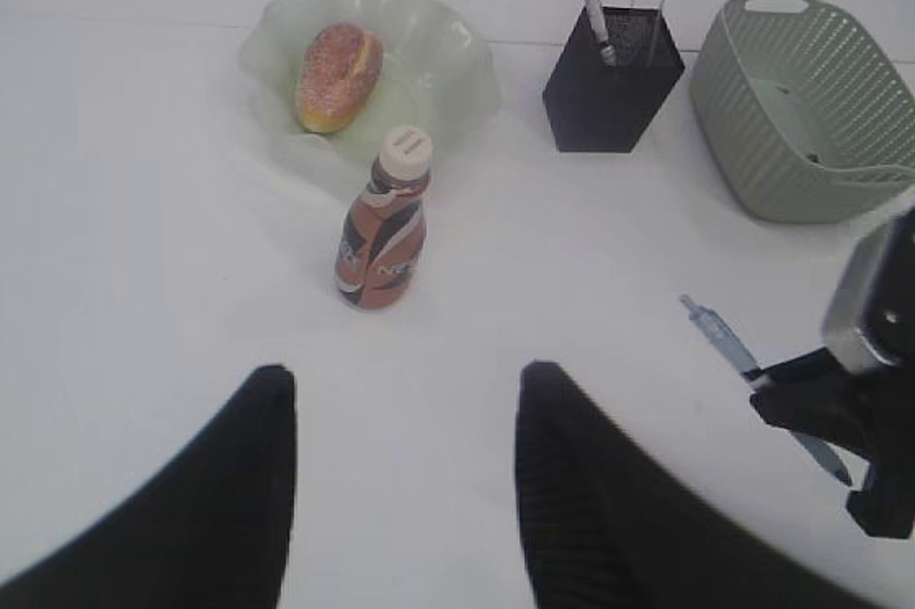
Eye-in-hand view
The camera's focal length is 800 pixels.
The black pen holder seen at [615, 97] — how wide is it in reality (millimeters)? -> Around 95 millimeters, I'd say.
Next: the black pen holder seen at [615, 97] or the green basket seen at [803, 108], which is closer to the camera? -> Pretty sure it's the black pen holder.
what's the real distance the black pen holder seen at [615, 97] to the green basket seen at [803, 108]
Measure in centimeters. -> Looks like 26.4 centimeters.
